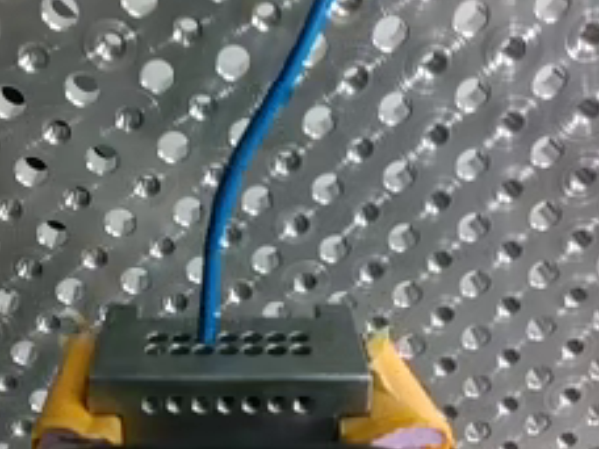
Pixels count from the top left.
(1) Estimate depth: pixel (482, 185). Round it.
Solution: Maybe 23 centimetres.
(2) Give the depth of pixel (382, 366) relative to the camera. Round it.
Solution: 13 centimetres from the camera.
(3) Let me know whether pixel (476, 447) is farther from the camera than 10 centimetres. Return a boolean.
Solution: true
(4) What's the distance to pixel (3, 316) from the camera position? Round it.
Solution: Its depth is about 23 centimetres.
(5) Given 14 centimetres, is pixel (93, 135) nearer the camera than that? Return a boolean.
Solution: false
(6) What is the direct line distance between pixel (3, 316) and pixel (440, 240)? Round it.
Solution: That's roughly 13 centimetres.
